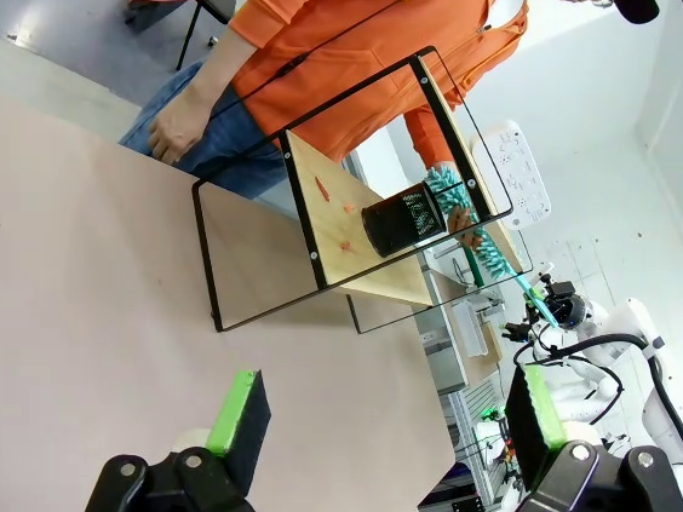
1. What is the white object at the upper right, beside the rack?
A power strip
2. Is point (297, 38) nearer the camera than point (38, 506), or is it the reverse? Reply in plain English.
The nearer one is point (38, 506).
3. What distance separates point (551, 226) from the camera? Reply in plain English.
Roughly 343cm from the viewpoint.
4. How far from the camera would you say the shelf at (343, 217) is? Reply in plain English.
Roughly 56cm from the viewpoint.
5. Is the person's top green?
No, it's orange.
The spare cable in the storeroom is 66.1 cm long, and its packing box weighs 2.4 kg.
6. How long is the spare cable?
The spare cable is 66.1 cm long.
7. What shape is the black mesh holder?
Cylindrical
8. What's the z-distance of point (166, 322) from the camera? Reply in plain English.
Its depth is about 44cm.
